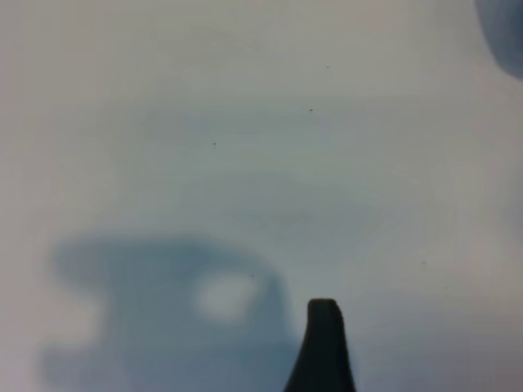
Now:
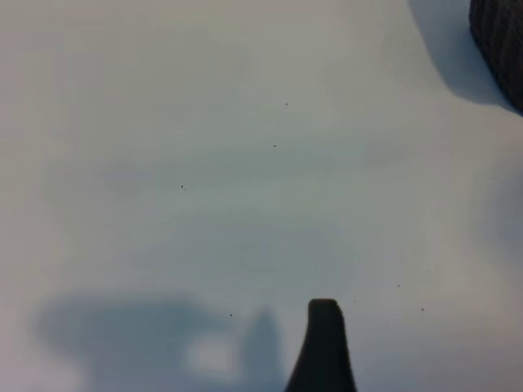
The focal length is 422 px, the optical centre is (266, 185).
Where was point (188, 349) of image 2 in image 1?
[199, 305]
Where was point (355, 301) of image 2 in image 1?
[366, 277]
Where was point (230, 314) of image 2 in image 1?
[242, 277]
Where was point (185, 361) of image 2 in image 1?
[195, 316]
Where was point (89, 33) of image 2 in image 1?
out of view
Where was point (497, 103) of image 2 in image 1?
out of view
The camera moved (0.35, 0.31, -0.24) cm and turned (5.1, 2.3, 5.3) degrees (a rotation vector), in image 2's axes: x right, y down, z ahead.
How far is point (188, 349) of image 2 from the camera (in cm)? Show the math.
In image 1: (199, 305)
Lens distortion: small
Without the rotation = (199, 305) rotated by (-5.1, -2.3, -5.3) degrees = (193, 354)
Disparity in x = 193 - 188 = 5 px, too small to triangulate
Estimated depth ≈ 26.7 cm
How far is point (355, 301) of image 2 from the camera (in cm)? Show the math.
In image 1: (366, 277)
Lens distortion: small
Without the rotation = (366, 277) rotated by (-5.1, -2.3, -5.3) degrees = (360, 307)
Disparity in y = 307 - 301 = 6 px, too small to triangulate
Estimated depth ≈ 28.3 cm
